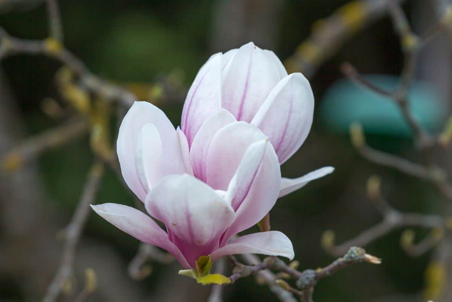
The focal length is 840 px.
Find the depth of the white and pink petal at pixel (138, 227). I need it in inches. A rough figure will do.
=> about 19 in
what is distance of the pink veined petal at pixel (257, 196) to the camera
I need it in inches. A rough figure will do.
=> about 19 in
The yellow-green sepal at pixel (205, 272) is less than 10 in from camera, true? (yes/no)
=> no
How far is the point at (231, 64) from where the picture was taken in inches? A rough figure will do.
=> about 21 in
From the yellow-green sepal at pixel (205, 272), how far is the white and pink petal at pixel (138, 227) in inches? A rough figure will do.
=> about 2 in
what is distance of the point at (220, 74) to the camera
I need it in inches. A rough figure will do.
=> about 20 in
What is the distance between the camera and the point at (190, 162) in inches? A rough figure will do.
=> about 20 in
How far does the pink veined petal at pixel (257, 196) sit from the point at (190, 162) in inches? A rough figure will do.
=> about 2 in
